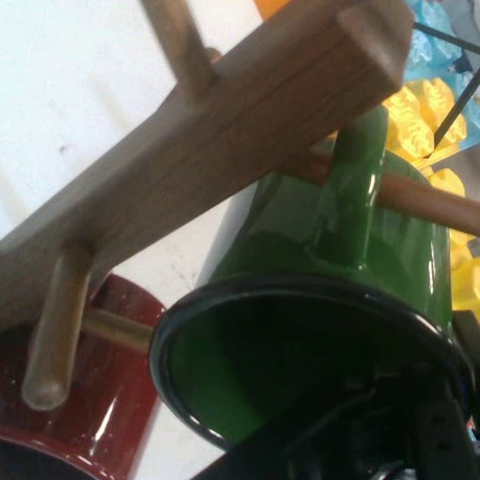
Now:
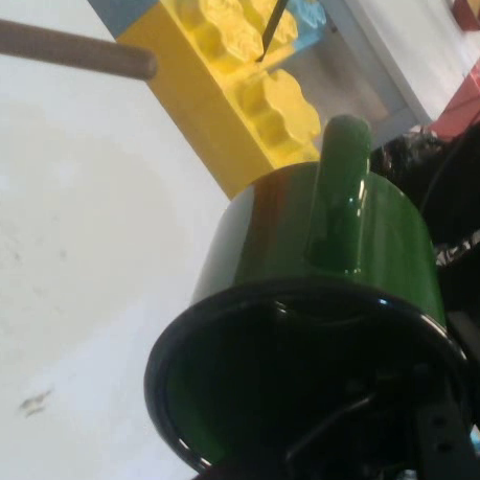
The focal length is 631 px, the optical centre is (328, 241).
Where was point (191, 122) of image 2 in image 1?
hidden
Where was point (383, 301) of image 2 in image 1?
moved
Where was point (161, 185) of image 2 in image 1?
hidden
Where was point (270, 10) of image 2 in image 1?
[444, 111]
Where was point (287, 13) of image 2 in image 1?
[460, 115]
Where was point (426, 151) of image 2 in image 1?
out of view
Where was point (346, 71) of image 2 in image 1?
out of view
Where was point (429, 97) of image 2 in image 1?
out of view
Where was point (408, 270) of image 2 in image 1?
moved
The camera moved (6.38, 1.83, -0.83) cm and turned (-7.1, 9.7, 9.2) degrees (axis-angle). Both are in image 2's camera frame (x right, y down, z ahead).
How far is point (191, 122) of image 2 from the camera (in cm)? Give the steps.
Match in image 1: hidden, so can't triangulate
Estimated depth ≈ 95.1 cm
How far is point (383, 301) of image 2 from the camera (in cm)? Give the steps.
Match in image 1: it moved, so can't triangulate
Estimated depth ≈ 13.8 cm
